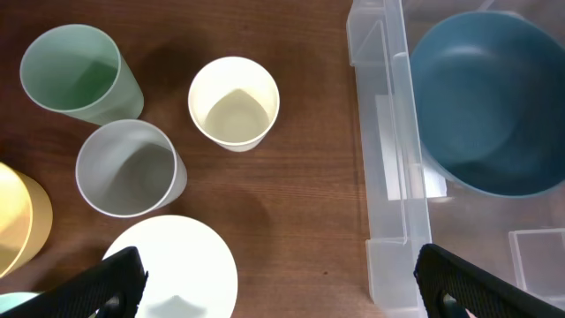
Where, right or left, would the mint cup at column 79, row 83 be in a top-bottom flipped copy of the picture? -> left
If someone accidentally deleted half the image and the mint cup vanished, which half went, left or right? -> left
